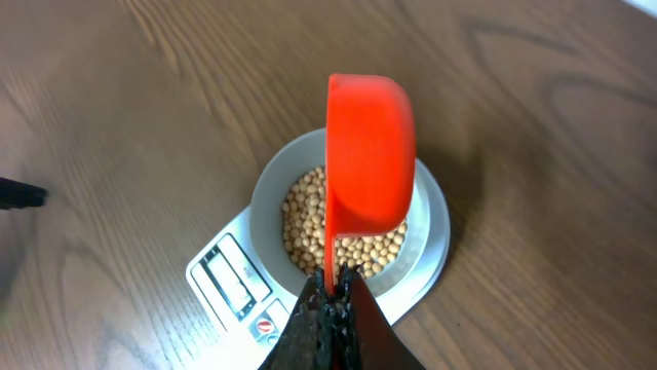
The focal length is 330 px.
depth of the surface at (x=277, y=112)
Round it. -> 34 cm or so.
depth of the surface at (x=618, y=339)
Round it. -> 24 cm or so.
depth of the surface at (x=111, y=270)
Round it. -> 34 cm or so.
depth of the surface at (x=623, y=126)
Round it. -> 27 cm or so.
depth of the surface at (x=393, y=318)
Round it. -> 25 cm or so.
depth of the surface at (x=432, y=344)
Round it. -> 26 cm or so.
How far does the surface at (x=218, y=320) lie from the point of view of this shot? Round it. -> Estimated at 29 cm.
